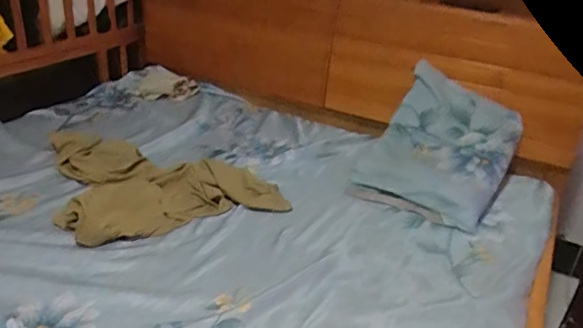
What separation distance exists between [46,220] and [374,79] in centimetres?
98.9

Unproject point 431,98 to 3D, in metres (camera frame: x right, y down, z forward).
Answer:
(0.383, -0.180, 1.392)

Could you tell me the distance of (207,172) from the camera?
120.0cm

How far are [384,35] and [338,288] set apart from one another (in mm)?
798

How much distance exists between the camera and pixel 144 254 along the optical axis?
1.016 m

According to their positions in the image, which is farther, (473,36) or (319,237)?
(473,36)

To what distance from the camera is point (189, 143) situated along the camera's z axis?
4.890ft

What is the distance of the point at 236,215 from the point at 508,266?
60.1cm

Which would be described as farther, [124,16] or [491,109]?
[124,16]

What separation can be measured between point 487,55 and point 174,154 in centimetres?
91.2

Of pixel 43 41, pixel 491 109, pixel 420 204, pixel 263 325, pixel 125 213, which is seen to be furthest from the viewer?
pixel 43 41

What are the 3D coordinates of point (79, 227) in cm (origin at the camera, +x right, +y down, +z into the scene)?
(-44.2, 13.3, 106.1)

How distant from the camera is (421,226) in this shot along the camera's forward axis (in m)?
1.176

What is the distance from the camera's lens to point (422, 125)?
54.87 inches

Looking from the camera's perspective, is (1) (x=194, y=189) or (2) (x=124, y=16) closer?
(1) (x=194, y=189)

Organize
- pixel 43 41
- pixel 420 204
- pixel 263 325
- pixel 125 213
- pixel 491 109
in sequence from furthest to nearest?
pixel 43 41
pixel 491 109
pixel 420 204
pixel 125 213
pixel 263 325

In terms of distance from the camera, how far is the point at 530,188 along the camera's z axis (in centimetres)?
135.2

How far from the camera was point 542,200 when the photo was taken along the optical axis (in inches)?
51.32

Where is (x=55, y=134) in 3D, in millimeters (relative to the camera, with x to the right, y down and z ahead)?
(-667, -82, 1433)

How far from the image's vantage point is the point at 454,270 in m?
1.055

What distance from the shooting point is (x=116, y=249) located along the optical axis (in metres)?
1.013

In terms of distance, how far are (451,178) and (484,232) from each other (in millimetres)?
154

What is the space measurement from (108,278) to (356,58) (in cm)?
94.8
